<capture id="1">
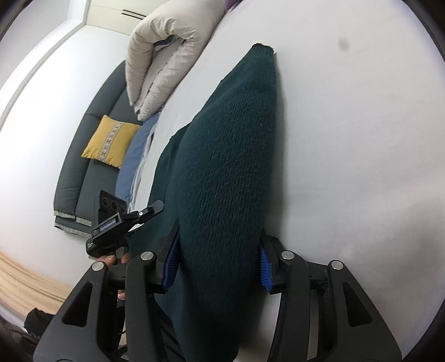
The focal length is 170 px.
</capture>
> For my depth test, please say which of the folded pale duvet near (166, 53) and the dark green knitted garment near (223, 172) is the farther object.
The folded pale duvet
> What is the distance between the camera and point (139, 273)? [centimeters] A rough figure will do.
~6 centimeters
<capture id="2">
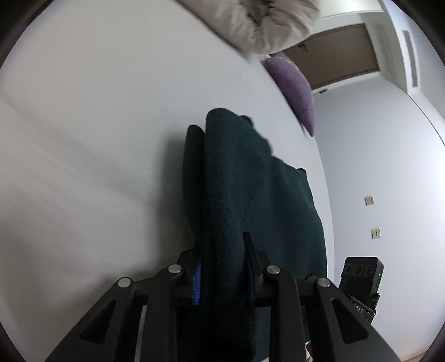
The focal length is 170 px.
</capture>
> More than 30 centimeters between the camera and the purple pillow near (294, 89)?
Yes
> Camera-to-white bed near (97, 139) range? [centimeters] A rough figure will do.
~9 centimeters
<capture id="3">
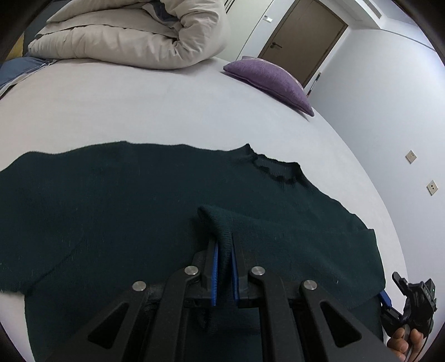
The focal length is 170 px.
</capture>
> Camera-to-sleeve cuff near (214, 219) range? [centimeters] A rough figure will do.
~12 centimeters
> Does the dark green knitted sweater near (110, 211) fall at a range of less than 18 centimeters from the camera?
Yes
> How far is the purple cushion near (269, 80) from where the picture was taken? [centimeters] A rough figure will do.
~55 centimeters
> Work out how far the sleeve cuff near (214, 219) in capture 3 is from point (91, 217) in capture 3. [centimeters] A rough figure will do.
~9 centimeters
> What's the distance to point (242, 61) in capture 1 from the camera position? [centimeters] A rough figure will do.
~17 centimeters
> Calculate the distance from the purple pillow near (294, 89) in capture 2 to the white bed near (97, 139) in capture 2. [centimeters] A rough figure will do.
~76 centimeters
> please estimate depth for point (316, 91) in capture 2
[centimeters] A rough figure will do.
~206 centimeters
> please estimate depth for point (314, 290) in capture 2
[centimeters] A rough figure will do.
~7 centimeters
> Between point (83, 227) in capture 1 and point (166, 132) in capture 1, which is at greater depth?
Point (83, 227) in capture 1
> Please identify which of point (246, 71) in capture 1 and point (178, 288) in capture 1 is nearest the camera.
Point (178, 288) in capture 1
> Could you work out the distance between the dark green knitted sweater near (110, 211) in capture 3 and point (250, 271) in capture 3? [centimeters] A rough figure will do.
~11 centimeters
